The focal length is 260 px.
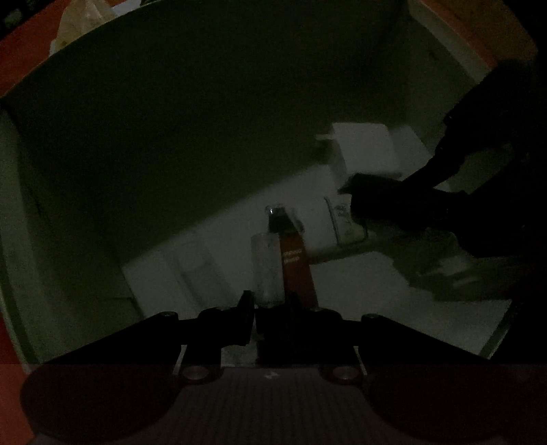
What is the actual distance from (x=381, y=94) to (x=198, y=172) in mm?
215

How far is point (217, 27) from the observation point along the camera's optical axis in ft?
0.394

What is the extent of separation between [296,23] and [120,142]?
16.6cm

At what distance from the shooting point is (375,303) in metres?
0.195

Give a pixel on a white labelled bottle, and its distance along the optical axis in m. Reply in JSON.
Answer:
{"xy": [345, 223], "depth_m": 0.185}

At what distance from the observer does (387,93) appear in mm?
232

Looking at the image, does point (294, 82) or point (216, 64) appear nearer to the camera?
point (216, 64)

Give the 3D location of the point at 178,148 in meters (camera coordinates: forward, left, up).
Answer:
(0.196, 0.078, 0.075)

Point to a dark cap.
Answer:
(279, 221)

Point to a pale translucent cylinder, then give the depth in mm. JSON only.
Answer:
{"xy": [267, 267], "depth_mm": 140}

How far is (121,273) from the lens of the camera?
172 mm

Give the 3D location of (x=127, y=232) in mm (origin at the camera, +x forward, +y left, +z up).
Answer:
(180, 113, 4)

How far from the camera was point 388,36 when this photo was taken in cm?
17.9

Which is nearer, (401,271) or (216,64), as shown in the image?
(216,64)

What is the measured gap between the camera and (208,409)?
46 millimetres

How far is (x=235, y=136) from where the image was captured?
204 mm

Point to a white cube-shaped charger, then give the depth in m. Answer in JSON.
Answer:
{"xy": [365, 147], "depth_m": 0.186}

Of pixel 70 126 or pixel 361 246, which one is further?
pixel 361 246

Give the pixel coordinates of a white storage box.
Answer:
(20, 191)

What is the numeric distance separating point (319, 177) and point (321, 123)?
0.186 ft

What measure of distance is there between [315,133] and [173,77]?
0.130 meters

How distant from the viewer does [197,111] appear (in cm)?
19.2
